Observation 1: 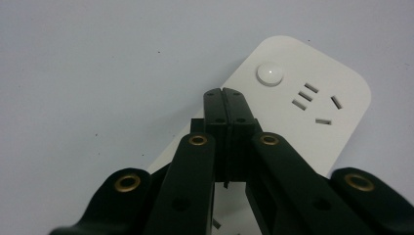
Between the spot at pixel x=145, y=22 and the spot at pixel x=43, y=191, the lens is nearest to the spot at pixel x=43, y=191.
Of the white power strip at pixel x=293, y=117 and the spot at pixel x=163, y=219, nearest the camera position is the spot at pixel x=163, y=219.
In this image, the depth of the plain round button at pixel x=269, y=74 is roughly 12 cm.
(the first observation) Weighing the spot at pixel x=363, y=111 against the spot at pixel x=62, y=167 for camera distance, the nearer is the spot at pixel x=363, y=111.
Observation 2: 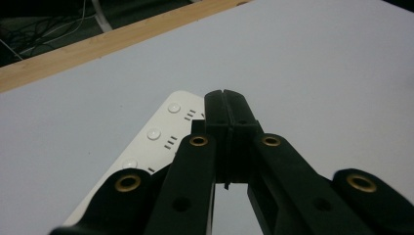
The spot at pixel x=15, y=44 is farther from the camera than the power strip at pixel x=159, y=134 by 128 cm.
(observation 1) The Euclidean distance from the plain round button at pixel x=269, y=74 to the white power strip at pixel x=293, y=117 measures 3 cm.
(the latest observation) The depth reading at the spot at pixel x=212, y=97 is 11 cm.
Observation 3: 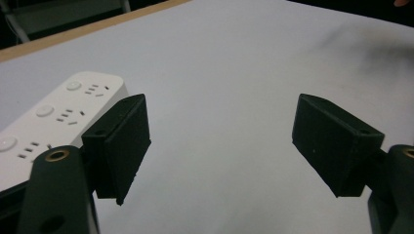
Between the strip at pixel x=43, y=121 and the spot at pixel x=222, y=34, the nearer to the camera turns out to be the strip at pixel x=43, y=121.
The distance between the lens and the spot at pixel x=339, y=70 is 32 cm.
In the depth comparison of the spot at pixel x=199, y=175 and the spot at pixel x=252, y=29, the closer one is the spot at pixel x=199, y=175.
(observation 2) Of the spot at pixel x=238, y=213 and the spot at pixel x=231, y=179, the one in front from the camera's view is the spot at pixel x=231, y=179.
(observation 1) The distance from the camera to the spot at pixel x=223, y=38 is 17 cm.
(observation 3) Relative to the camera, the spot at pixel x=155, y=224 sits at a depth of 16 cm.
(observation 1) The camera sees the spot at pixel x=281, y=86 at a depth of 12 cm.
